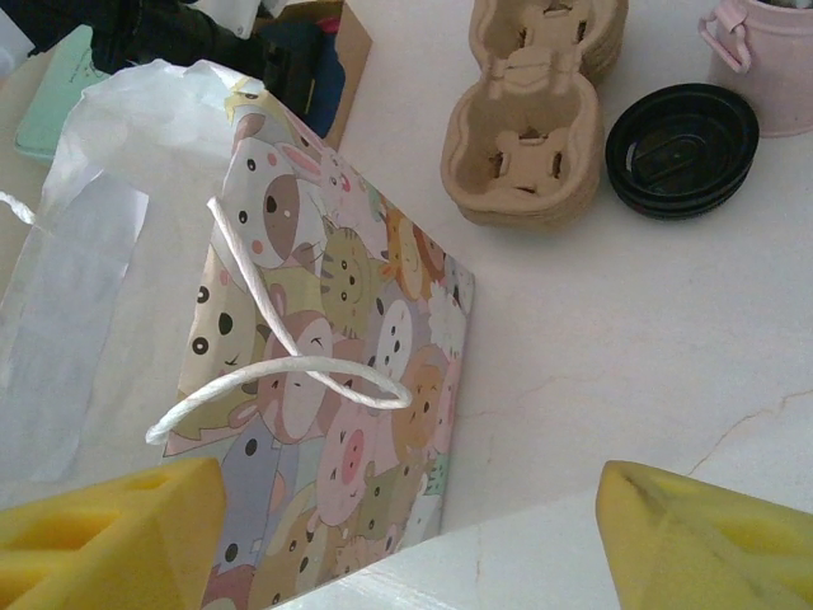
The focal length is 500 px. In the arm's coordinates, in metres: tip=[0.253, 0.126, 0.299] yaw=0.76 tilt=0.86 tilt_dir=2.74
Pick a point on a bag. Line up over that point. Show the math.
Bag: pixel (334, 479)
Going straight down, the gripper lands at: (581, 470)
Error right in the image ≈ -0.091 m
Error up in the image ≈ -0.004 m
Image right, in the arm's axes = (cos(yaw), sin(yaw)) = (cos(0.76), sin(0.76)) = (0.725, 0.689)
Image up, in the arm's axes = (-sin(yaw), cos(yaw)) = (-0.689, 0.725)
Move = error right × image right + error up × image up = -0.091 × (0.725, 0.689) + (-0.004) × (-0.689, 0.725) = (-0.063, -0.066) m
Goal = tip + move = (0.253, 0.126) + (-0.063, -0.066) = (0.190, 0.060) m
Length of the move = √((-0.063)² + (-0.066)²) = 0.091 m
Lined up before the move (within 0.02 m)? 0.091 ≥ 0.02, so no
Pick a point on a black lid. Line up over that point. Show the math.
Black lid: pixel (681, 149)
Going straight down, the gripper lands at: (581, 470)
Error right in the image ≈ 0.089 m
Error up in the image ≈ 0.213 m
Image right, in the arm's axes = (cos(yaw), sin(yaw)) = (cos(0.76), sin(0.76)) = (0.725, 0.689)
Image up, in the arm's axes = (-sin(yaw), cos(yaw)) = (-0.689, 0.725)
Move = error right × image right + error up × image up = 0.089 × (0.725, 0.689) + 0.213 × (-0.689, 0.725) = (-0.082, 0.216) m
Goal = tip + move = (0.253, 0.126) + (-0.082, 0.216) = (0.171, 0.342) m
Length of the move = √((-0.082)² + 0.216²) = 0.231 m
Lined up before the move (within 0.02 m)? 0.231 ≥ 0.02, so no
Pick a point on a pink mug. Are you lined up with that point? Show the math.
Pink mug: pixel (760, 43)
Going straight down, the gripper lands at: (581, 470)
Error right in the image ≈ 0.128 m
Error up in the image ≈ 0.232 m
Image right, in the arm's axes = (cos(yaw), sin(yaw)) = (cos(0.76), sin(0.76)) = (0.725, 0.689)
Image up, in the arm's axes = (-sin(yaw), cos(yaw)) = (-0.689, 0.725)
Move = error right × image right + error up × image up = 0.128 × (0.725, 0.689) + 0.232 × (-0.689, 0.725) = (-0.067, 0.256) m
Goal = tip + move = (0.253, 0.126) + (-0.067, 0.256) = (0.186, 0.382) m
Length of the move = √((-0.067)² + 0.256²) = 0.265 m
Lined up (within 0.02 m)? 0.265 ≥ 0.02, so no
